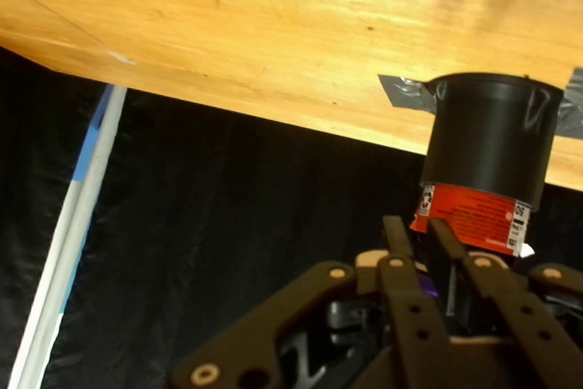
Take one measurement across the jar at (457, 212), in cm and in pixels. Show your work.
Actual span ≈ 6.8 cm
Opposite edges: (420, 203), (525, 230)
Span in pixels = √((525 − 420)² + (230 − 203)²) = 108 px
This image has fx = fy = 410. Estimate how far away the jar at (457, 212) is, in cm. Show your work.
Distance from the camera = focal length × actual span ÷ span in pixels = 410 × 6.8 ÷ 108 = 25.8 cm
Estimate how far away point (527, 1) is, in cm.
17.2
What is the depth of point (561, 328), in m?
0.091
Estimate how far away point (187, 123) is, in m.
0.860
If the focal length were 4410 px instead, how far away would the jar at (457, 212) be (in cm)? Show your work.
Distance from the camera = focal length × actual span ÷ span in pixels = 4410 × 6.8 ÷ 108 = 277.7 cm
